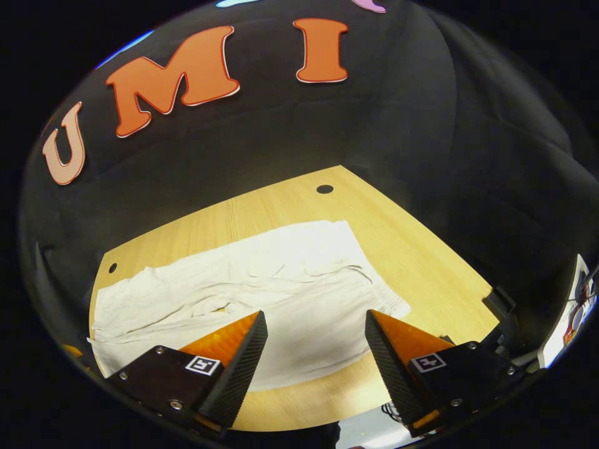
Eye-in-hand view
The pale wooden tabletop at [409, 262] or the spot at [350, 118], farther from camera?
It's the spot at [350, 118].
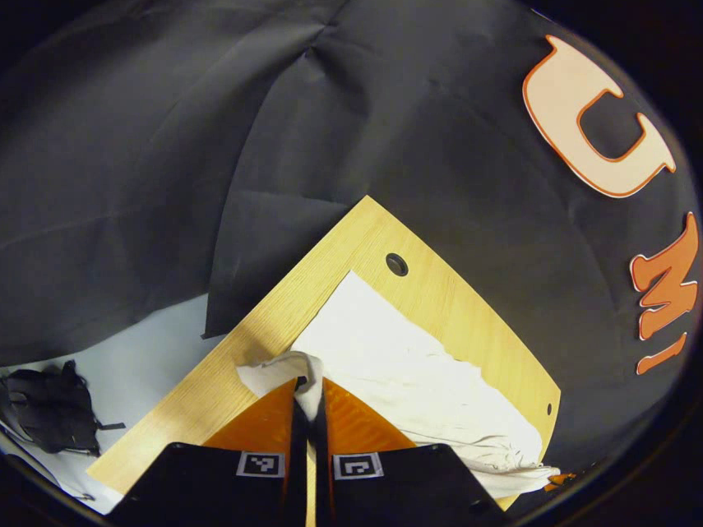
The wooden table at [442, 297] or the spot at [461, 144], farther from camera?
It's the wooden table at [442, 297].
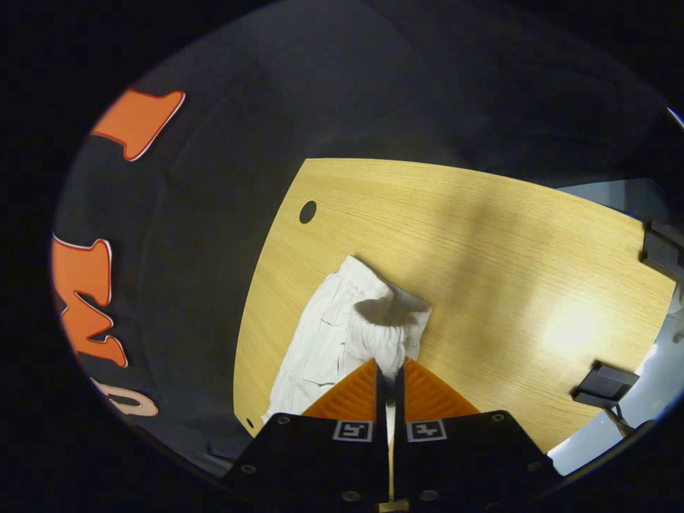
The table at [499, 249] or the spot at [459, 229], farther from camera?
It's the spot at [459, 229].
